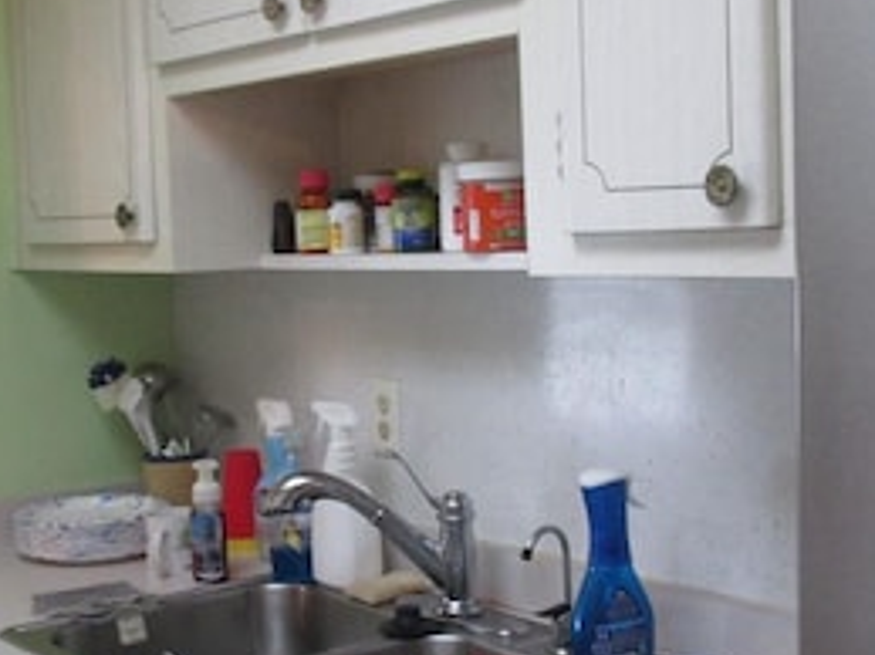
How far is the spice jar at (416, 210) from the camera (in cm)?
183.7
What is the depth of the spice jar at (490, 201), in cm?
166.0
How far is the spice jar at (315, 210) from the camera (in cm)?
201.4
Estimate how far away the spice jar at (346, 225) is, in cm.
193.6
